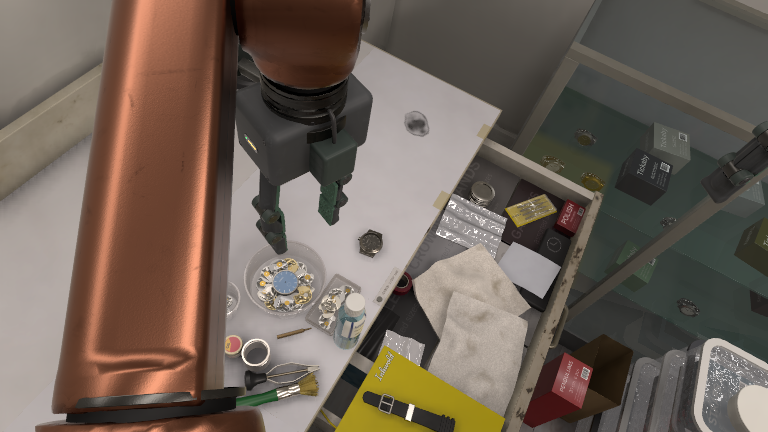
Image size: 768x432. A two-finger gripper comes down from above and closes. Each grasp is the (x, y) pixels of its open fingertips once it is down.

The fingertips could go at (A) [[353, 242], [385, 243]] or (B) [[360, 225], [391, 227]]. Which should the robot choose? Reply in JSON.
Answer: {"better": "A", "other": "misses"}

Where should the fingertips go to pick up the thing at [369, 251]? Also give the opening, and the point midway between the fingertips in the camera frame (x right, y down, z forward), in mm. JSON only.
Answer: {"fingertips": [[365, 260], [374, 227]], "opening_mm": 63, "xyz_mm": [-22, 45, 774]}

